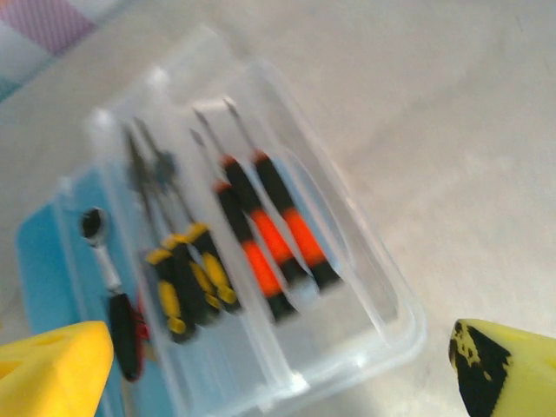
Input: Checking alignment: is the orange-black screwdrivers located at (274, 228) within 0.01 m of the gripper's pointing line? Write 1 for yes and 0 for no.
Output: 0
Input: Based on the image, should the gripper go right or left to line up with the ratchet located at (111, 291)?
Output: left
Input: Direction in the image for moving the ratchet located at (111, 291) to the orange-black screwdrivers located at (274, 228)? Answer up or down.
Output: up
